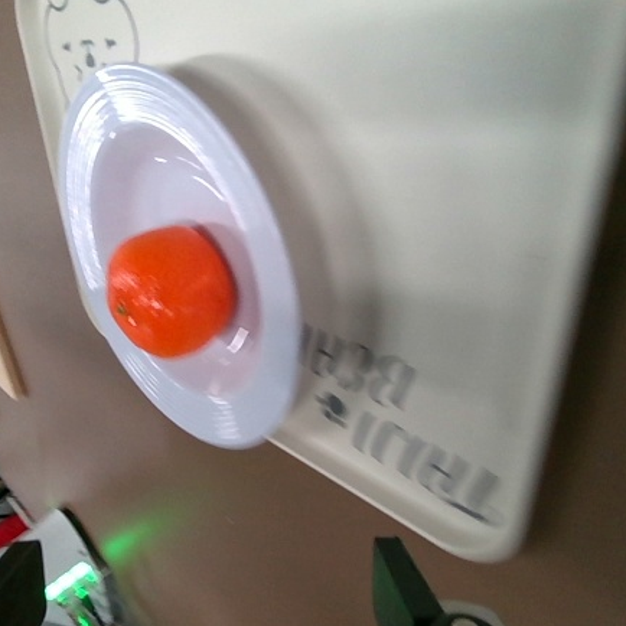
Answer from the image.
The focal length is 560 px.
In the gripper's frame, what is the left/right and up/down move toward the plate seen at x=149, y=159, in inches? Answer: left by 1.8 inches / up by 5.8 inches
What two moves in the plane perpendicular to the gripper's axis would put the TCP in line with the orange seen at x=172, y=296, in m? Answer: left by 0.028 metres / up by 0.068 metres
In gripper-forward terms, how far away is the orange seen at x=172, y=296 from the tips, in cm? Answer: 14.7 centimetres
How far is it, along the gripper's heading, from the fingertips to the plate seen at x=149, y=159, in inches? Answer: 7.2 inches
